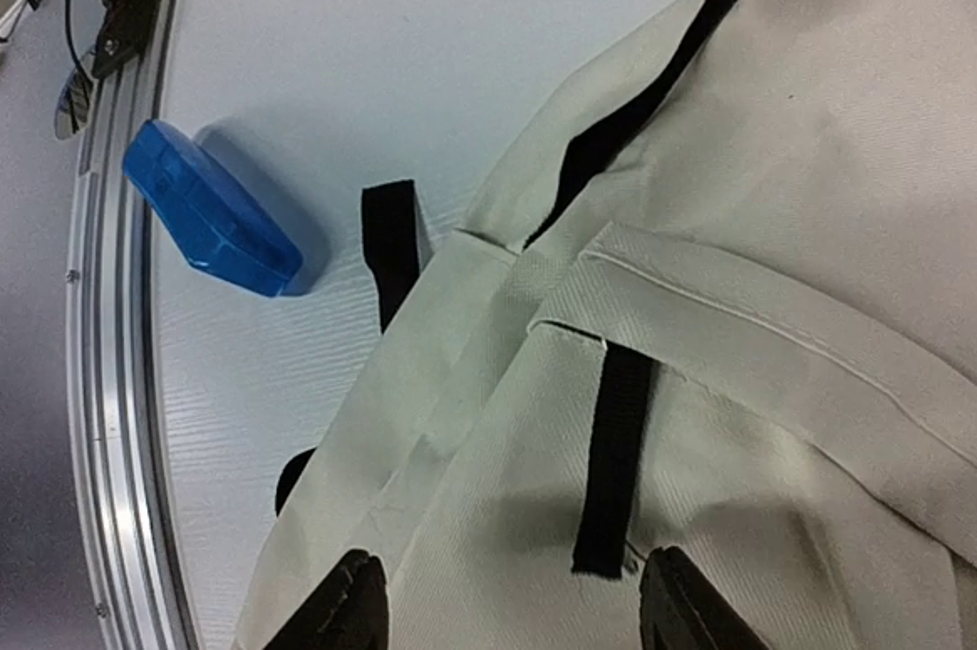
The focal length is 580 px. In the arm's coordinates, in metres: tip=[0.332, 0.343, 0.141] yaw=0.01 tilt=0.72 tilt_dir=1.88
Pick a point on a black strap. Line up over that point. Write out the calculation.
Black strap: pixel (614, 459)
Spot straight below the gripper: (572, 527)
Error right in the image: about 0.010 m
Error up in the image: about 0.018 m
Image right, in the arm's axes = (cos(yaw), sin(yaw)) = (cos(0.01), sin(0.01)) = (1.000, 0.010)
Image up, in the arm's axes = (-sin(yaw), cos(yaw)) = (-0.010, 1.000)
Move = error right * image right + error up * image up = 0.010 * (1.000, 0.010) + 0.018 * (-0.010, 1.000) = (0.010, 0.018) m
Goal = tip + move = (0.332, 0.343) + (0.010, 0.018) = (0.342, 0.361) m
Length of the move = sqrt(0.010^2 + 0.018^2) = 0.021 m
Lined up to begin with (within 0.02 m)? 0.021 >= 0.02, so no
